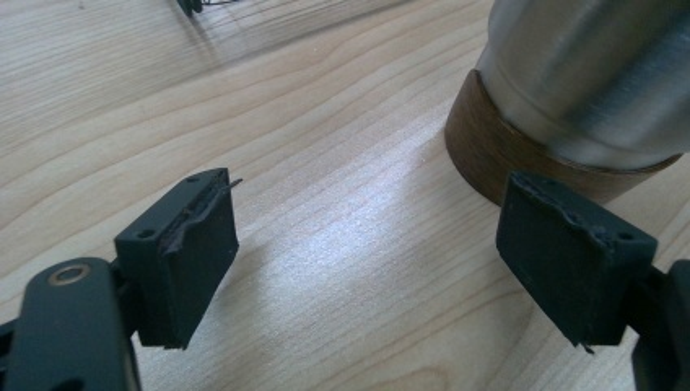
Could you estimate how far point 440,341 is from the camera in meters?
0.113

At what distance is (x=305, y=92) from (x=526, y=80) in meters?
0.091

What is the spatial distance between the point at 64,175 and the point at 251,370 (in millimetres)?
103

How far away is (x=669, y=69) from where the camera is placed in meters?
0.076

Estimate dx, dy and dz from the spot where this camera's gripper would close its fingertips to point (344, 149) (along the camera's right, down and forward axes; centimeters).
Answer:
(-0.5, -1.4, 3.7)

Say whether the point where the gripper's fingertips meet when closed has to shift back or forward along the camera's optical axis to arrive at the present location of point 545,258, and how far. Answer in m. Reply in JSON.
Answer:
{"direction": "back", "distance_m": 0.025}

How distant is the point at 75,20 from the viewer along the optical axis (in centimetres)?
17.1

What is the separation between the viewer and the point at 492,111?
116 mm

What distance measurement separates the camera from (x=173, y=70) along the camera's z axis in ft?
0.521

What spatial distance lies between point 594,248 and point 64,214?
161mm

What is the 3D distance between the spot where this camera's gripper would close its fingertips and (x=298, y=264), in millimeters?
38

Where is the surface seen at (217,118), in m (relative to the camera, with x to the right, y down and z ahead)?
(-0.054, -0.033, 0.148)

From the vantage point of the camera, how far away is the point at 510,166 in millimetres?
122

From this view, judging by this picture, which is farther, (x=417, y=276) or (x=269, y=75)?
(x=269, y=75)

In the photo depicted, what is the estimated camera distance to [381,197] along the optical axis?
136 millimetres

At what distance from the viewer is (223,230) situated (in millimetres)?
93

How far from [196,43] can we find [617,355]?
20.9 cm

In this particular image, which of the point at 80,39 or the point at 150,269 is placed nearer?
the point at 150,269

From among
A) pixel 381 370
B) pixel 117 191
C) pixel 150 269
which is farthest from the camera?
pixel 117 191

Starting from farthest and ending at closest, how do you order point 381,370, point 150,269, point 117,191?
point 117,191 → point 381,370 → point 150,269

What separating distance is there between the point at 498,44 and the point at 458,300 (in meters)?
0.083

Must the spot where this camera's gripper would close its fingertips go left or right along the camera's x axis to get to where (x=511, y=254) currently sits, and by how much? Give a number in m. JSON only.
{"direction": "right", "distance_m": 0.041}

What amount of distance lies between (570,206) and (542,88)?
3.7 centimetres

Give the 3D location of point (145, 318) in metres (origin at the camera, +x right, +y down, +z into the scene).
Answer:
(-0.040, 0.025, 0.071)

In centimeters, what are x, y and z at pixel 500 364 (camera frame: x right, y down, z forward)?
(4.9, 5.3, 11.1)

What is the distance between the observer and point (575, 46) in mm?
85

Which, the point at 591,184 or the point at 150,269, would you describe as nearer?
the point at 150,269
